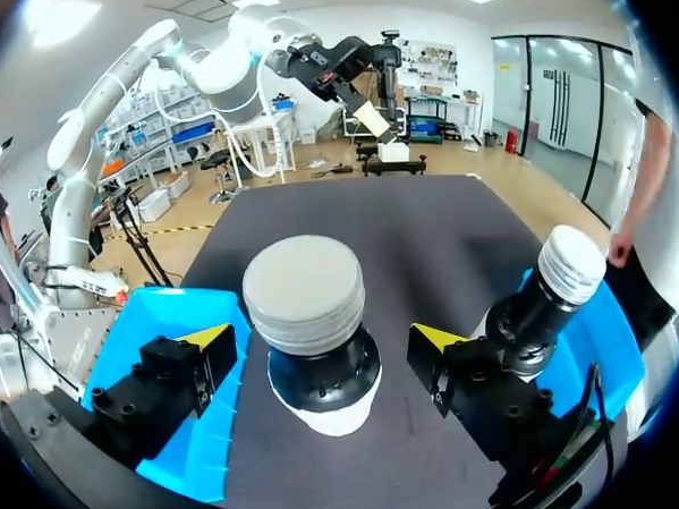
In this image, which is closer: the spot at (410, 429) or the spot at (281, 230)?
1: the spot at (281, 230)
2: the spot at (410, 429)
2: the spot at (410, 429)

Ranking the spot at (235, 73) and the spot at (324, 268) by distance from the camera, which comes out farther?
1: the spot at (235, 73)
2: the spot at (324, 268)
1: the spot at (235, 73)

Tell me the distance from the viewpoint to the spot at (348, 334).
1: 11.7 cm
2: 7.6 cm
2: 7.6 cm

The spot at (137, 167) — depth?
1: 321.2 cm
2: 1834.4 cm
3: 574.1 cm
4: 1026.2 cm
1: 321.2 cm

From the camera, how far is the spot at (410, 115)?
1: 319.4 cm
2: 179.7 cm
1: 319.4 cm

